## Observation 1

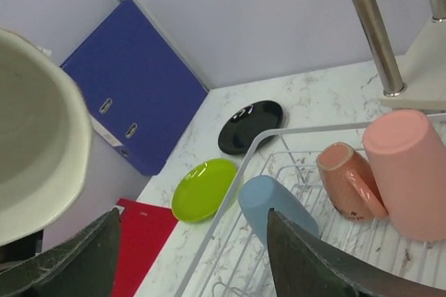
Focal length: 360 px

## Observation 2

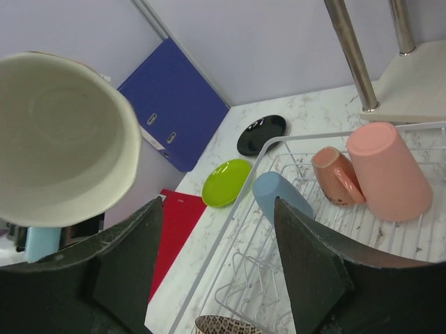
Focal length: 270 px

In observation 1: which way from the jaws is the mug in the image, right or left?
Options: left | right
right
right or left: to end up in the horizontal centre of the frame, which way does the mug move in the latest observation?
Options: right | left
left
